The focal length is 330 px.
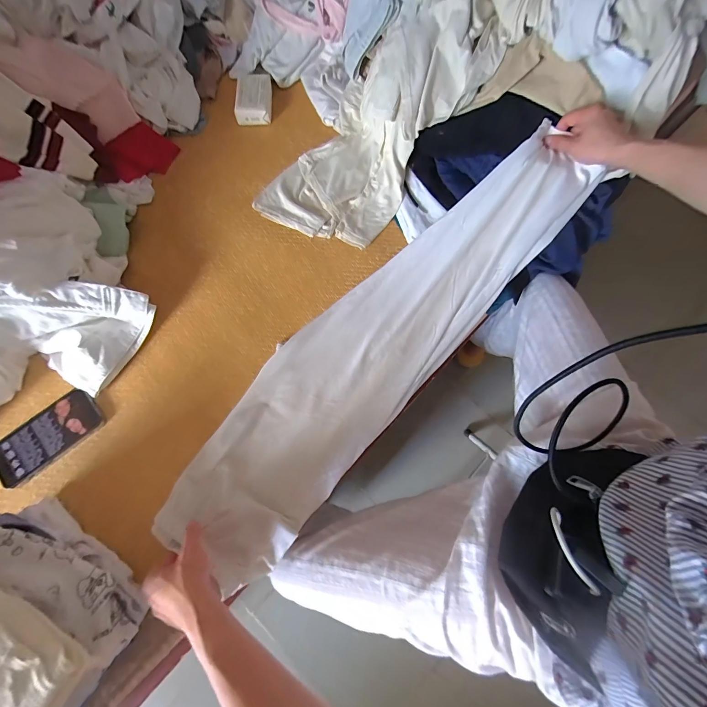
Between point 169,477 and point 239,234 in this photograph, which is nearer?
point 169,477

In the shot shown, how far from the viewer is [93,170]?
53.3 centimetres

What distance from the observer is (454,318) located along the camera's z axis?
0.522 metres

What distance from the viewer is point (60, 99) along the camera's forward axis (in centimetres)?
52.0

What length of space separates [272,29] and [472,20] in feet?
1.247

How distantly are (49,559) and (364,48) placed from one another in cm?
87.9

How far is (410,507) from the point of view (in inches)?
19.55

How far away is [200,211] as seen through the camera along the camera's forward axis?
0.599 metres

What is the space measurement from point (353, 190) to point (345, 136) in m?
0.128

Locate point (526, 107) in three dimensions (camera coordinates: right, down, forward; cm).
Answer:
(27.4, -39.1, 52.2)

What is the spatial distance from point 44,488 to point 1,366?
181 millimetres

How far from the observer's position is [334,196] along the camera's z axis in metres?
0.585

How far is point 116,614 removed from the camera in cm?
37.2

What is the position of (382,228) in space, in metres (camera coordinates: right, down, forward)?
(0.051, -0.225, 0.592)

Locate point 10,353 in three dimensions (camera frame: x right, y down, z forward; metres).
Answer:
(-0.488, 0.000, 0.468)

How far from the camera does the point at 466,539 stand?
415 millimetres

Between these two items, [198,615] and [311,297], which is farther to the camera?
[311,297]

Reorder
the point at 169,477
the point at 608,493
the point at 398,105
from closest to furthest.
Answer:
1. the point at 608,493
2. the point at 169,477
3. the point at 398,105

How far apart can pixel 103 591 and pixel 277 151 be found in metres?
0.726

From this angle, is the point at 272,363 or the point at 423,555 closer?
the point at 423,555

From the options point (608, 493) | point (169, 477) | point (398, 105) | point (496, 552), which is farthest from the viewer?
point (398, 105)

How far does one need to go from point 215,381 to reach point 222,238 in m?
0.252

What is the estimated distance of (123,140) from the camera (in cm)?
57.5
